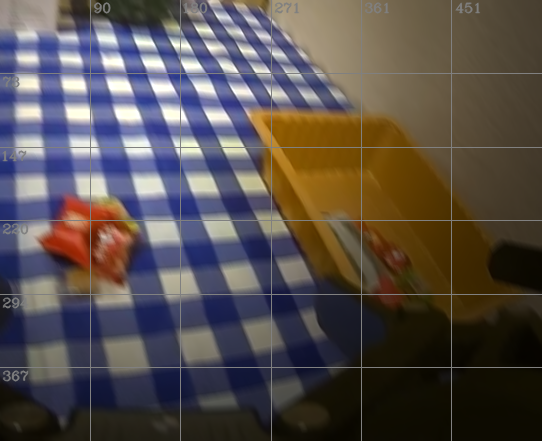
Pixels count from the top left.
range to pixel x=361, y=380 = 3.0 in
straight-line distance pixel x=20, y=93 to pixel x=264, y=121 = 10.5 in
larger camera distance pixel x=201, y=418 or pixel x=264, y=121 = pixel x=264, y=121
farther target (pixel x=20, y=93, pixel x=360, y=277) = pixel x=20, y=93
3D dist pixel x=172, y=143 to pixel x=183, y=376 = 10.3 in
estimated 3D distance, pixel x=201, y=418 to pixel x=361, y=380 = 1.1 in
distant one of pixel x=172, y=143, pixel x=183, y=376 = pixel x=172, y=143
